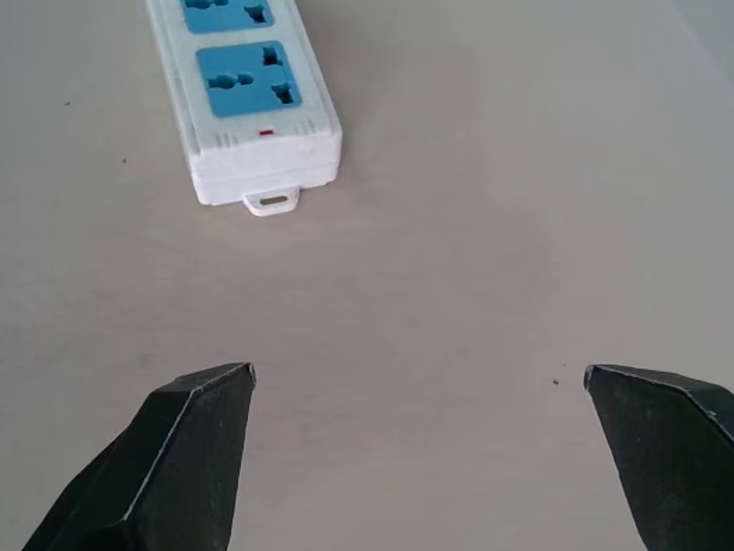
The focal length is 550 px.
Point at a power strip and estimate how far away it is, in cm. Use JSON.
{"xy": [261, 132], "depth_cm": 19.7}
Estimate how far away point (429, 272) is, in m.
0.241
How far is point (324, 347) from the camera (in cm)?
21.9
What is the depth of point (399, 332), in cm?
22.8
